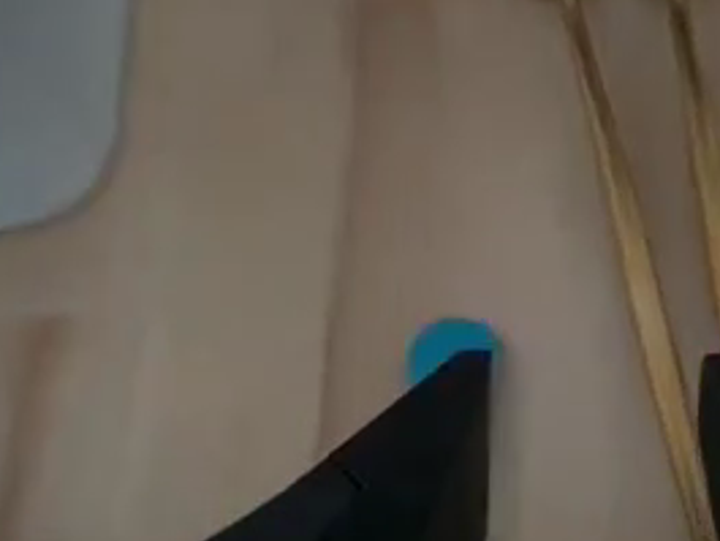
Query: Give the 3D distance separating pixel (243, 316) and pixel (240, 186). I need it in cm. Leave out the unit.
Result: 3.5
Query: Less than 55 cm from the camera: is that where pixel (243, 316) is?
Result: yes
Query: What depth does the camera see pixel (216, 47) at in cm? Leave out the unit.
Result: 25.0
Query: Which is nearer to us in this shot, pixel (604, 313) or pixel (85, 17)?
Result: pixel (604, 313)
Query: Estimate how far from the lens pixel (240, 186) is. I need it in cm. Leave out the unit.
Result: 23.3
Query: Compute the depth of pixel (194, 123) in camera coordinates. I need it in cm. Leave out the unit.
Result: 24.4
